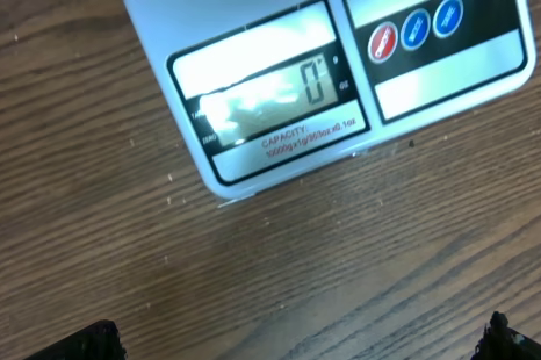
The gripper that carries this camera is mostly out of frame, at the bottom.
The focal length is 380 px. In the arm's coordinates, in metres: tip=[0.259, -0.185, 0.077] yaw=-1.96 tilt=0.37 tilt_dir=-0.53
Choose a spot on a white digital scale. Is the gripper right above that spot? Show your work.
White digital scale: at (300, 80)
Where the gripper would land: (296, 265)
Gap right in the image ≈ 0.001 m
Gap up in the image ≈ 0.082 m
Image right, in the arm's axes = (cos(yaw), sin(yaw)) = (cos(-1.96), sin(-1.96)) = (-0.379, -0.925)
Image up, in the arm's axes = (-sin(yaw), cos(yaw)) = (0.925, -0.379)
Move = gap right · image right + gap up · image up = 0.001 · (-0.379, -0.925) + 0.082 · (0.925, -0.379) = (0.075, -0.032) m
Target = tip + move = (0.259, -0.185) + (0.075, -0.032) = (0.334, -0.217) m
Length of the move = √(0.075² + (-0.032)²) = 0.082 m
Lined up (within 0.02 m)? 0.082 ≥ 0.02, so no
